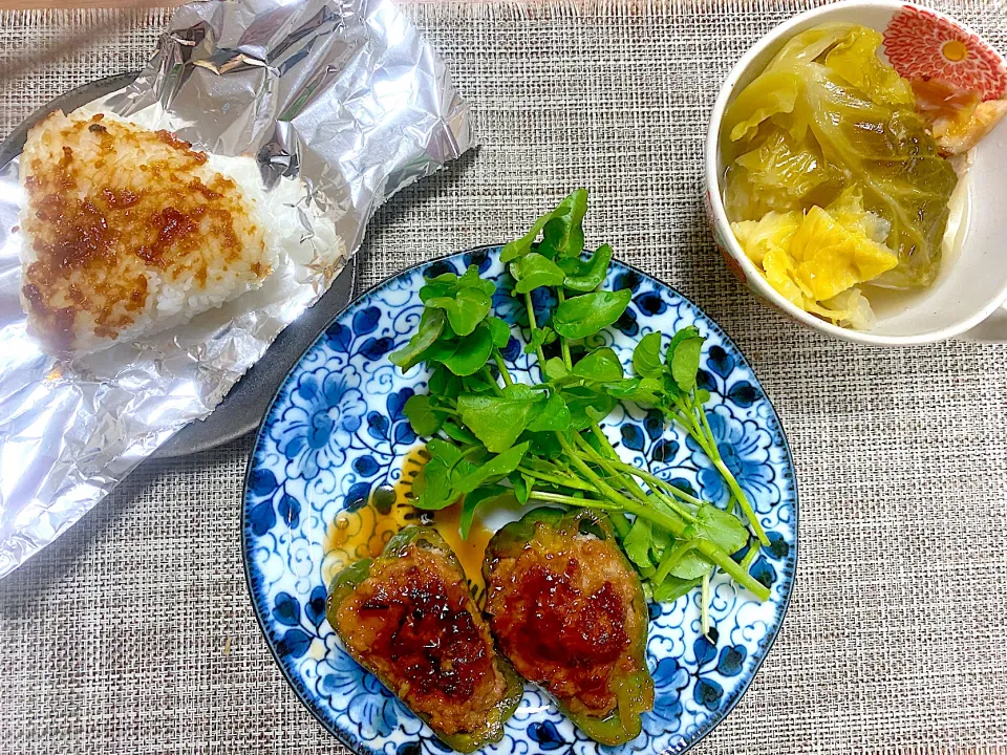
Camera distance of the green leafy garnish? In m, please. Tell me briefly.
It's roughly 0.300 meters from the lens.

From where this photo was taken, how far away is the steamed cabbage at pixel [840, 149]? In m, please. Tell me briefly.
Around 0.279 meters.

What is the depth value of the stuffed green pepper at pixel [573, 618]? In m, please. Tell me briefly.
Roughly 0.301 meters.

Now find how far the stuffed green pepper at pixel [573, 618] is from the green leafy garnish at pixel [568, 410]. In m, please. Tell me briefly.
About 0.062 meters, straight-line.

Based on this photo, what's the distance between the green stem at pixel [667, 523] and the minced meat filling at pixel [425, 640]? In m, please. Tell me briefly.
Just about 0.082 meters.

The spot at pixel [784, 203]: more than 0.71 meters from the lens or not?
No

